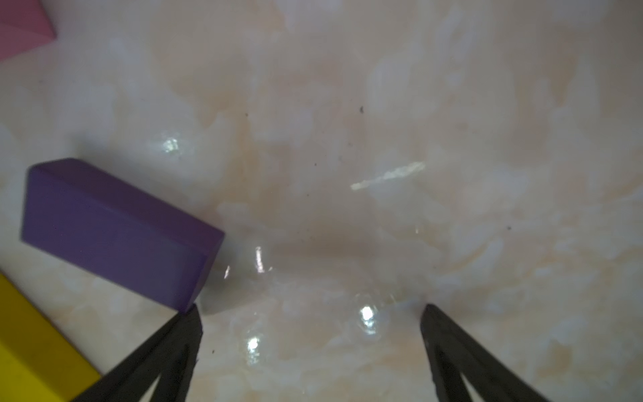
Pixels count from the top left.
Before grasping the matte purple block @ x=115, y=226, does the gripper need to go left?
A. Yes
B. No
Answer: A
